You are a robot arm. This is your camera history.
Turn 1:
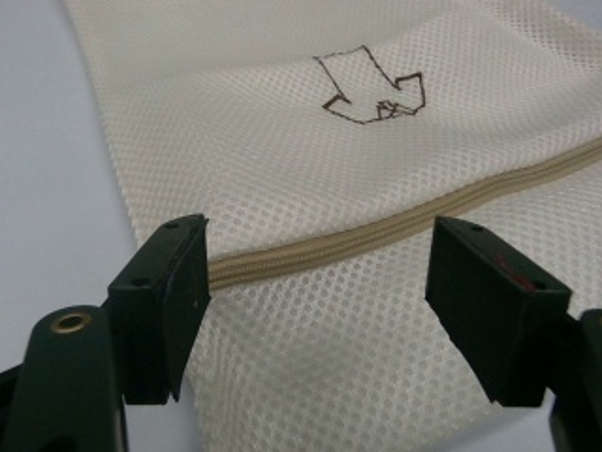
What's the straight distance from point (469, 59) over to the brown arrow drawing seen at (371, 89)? 65 mm
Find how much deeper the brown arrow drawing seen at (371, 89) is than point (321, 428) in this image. 122 mm
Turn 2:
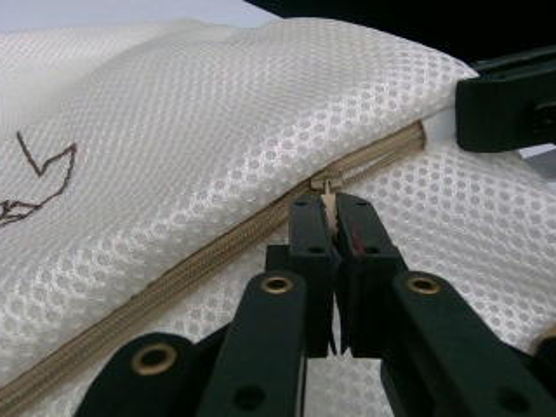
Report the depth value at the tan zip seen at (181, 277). 102 mm
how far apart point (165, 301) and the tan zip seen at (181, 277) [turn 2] 8 mm
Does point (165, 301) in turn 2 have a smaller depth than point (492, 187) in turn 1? yes
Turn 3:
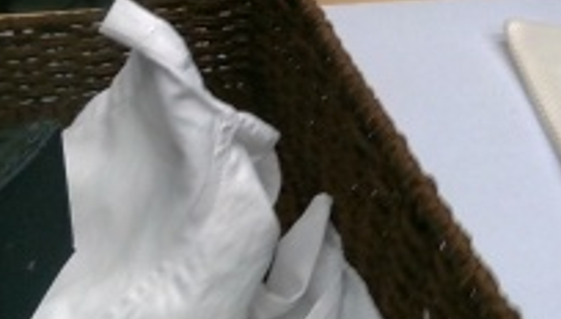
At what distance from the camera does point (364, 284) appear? 256 mm
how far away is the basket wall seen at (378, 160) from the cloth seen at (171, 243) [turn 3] 81 mm
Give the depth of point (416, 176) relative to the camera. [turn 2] 118 mm
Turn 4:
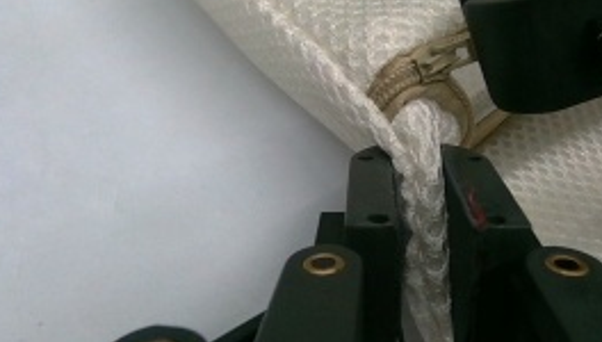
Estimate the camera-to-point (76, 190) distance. 128 mm
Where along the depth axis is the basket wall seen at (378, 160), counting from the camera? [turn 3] 223 mm
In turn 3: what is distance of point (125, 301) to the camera 208 mm
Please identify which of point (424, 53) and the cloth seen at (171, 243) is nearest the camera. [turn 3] the cloth seen at (171, 243)
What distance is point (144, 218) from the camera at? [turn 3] 224 mm
